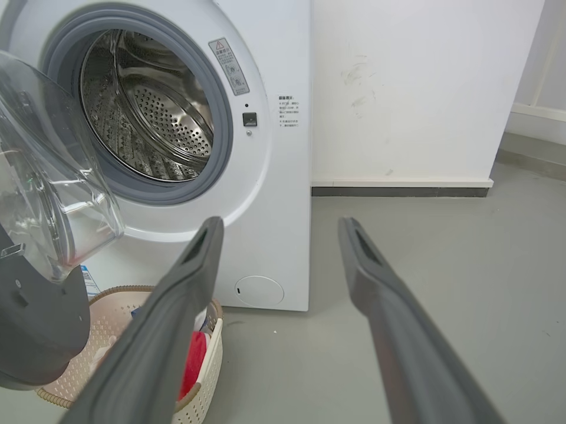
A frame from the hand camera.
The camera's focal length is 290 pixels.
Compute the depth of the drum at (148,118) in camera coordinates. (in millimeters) 869 millimeters
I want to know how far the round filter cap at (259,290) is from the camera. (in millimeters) 669 millimeters
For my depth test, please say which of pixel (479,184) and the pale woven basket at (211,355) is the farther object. pixel (479,184)
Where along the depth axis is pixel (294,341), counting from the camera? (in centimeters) 66.4 centimeters
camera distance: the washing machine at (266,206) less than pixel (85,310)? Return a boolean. false
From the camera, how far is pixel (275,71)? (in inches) 16.1 inches
